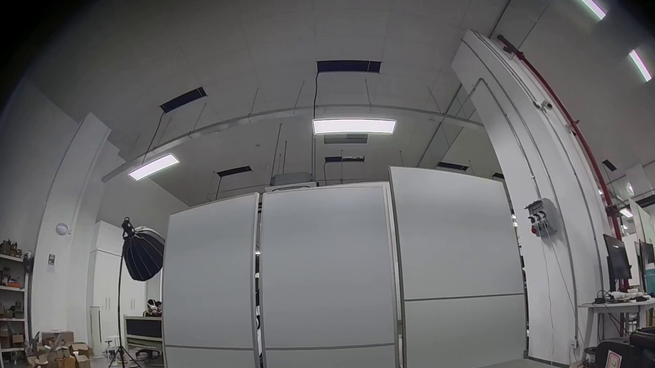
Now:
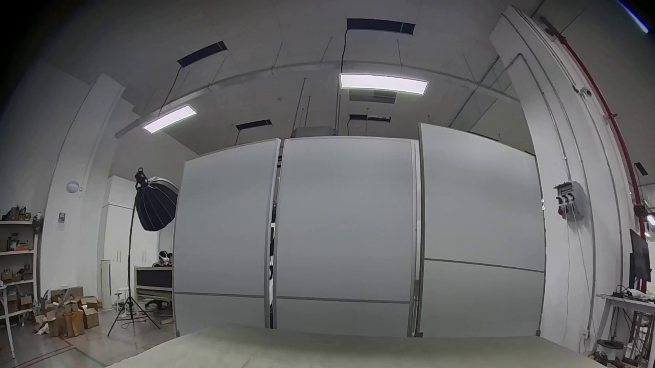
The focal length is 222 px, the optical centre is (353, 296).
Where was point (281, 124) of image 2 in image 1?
[260, 170]
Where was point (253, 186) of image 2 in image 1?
[236, 241]
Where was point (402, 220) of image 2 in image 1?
[380, 264]
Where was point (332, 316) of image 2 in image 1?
[321, 363]
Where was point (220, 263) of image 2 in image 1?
[208, 317]
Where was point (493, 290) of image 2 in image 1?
[475, 320]
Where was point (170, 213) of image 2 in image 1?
[158, 264]
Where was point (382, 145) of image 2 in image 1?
[355, 193]
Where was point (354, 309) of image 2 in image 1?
[341, 355]
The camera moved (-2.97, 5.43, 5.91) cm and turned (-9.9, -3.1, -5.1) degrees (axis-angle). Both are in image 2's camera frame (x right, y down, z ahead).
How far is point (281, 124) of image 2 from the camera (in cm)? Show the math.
In image 1: (260, 170)
Lens distortion: too large to triangulate
Depth ≈ 549.5 cm
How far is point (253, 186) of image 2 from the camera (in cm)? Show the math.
In image 1: (236, 241)
Lens distortion: too large to triangulate
Depth ≈ 142.1 cm
